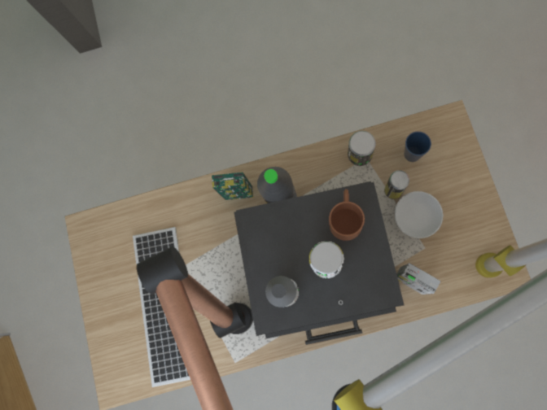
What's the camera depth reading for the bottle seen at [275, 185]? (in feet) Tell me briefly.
The range from the camera to the bottle seen at [275, 185] is 3.8 ft.
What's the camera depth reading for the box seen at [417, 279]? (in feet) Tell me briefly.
The range from the camera to the box seen at [417, 279] is 3.9 ft.
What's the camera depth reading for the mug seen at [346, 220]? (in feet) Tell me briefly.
The range from the camera to the mug seen at [346, 220] is 3.8 ft.
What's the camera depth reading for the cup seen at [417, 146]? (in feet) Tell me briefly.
The range from the camera to the cup seen at [417, 146] is 4.6 ft.
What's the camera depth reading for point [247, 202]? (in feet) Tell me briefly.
The range from the camera to point [247, 202] is 4.7 ft.
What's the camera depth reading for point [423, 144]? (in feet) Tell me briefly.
The range from the camera to point [423, 144] is 4.5 ft.
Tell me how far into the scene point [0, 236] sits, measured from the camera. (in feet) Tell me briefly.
The camera is separated from point [0, 236] by 7.9 ft.
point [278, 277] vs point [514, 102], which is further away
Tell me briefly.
As for point [278, 277] and point [514, 102], the farther away is point [514, 102].
